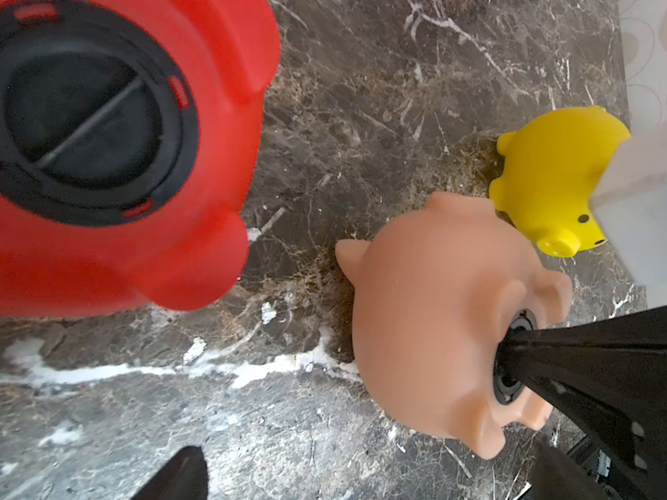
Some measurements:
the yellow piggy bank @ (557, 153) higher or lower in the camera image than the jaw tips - Higher
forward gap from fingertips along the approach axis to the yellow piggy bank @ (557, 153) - 0.242 metres
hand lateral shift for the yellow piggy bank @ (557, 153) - Right by 0.147 metres
